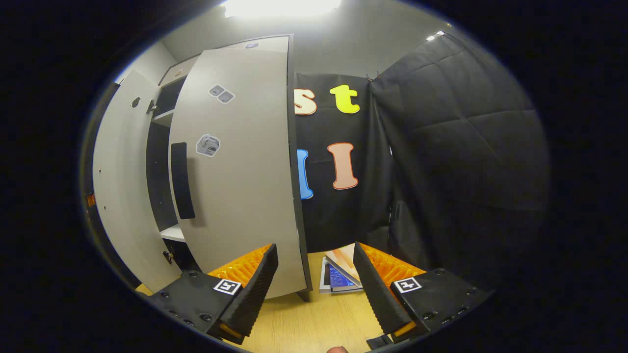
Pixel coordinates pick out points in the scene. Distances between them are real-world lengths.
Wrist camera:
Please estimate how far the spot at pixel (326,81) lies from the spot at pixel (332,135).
They're about 479 millimeters apart.
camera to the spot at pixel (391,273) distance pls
I'd say 86 millimeters.
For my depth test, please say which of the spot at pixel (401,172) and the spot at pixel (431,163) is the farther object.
The spot at pixel (401,172) is the farther one.
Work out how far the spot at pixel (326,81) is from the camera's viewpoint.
855 millimeters, roughly.
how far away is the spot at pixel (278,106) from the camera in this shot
Roughly 301 millimeters from the viewpoint.
